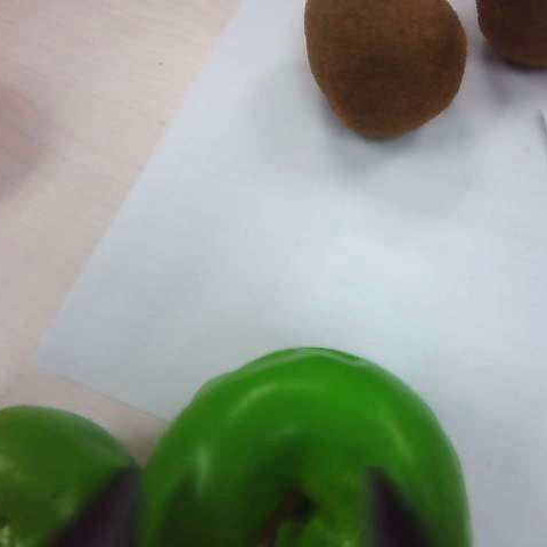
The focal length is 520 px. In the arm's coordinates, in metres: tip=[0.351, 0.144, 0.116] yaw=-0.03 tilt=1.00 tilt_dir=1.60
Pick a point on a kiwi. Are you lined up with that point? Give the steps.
Kiwi: at (385, 59)
Spot straight below the gripper: (264, 480)
Gap right in the picture ~ 0.033 m
Gap up in the picture ~ 0.140 m
Picture right, in the arm's axes = (cos(yaw), sin(yaw)) = (cos(-0.03), sin(-0.03)) = (1.000, -0.030)
Picture up, in the arm's axes = (-sin(yaw), cos(yaw)) = (0.030, 1.000)
Move = gap right * picture right + gap up * picture up = 0.033 * (1.000, -0.030) + 0.140 * (0.030, 1.000) = (0.037, 0.139) m
Target = tip + move = (0.351, 0.144) + (0.037, 0.139) = (0.388, 0.283) m
Length of the move = sqrt(0.037**2 + 0.139**2) = 0.144 m
Lined up (within 0.02 m)? 0.144 >= 0.02, so no
